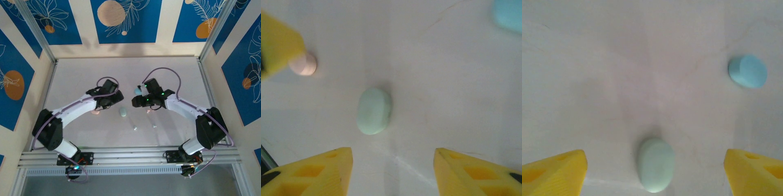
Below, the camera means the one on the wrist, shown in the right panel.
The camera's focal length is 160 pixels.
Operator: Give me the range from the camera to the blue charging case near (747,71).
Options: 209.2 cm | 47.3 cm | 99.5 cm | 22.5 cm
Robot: 22.5 cm
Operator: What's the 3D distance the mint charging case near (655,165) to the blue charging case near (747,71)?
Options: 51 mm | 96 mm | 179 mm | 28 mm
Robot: 179 mm
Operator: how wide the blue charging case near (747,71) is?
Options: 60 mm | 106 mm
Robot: 60 mm
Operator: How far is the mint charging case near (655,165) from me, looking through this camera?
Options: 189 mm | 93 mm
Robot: 189 mm
